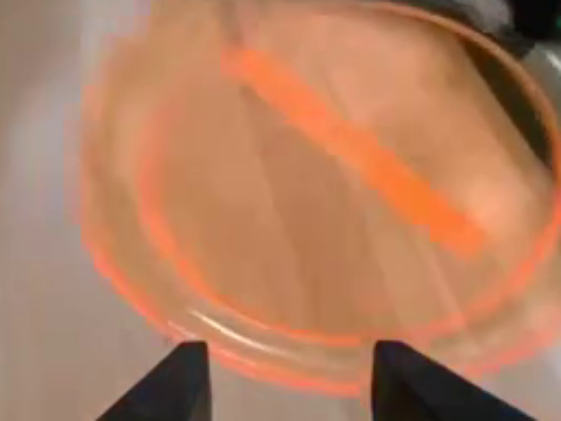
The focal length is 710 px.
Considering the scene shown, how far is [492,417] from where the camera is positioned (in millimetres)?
79

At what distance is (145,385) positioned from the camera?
86 millimetres

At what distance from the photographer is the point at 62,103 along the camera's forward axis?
35.4 cm

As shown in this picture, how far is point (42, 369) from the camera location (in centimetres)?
24.8

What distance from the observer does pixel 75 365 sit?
0.256 m

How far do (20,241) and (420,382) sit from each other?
23.2cm

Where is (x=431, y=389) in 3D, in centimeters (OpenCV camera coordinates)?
(1.8, 2.2, 8.6)

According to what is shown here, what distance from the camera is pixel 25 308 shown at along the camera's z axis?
0.861 feet

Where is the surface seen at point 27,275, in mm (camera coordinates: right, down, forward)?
(-100, 26, 273)

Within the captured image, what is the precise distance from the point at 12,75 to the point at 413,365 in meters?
0.312

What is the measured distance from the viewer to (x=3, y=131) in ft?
1.056

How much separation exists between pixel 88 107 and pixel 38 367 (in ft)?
0.513

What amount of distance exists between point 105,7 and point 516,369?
0.311 metres

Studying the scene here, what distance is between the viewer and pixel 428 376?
0.091 meters

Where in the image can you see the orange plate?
[363,182]
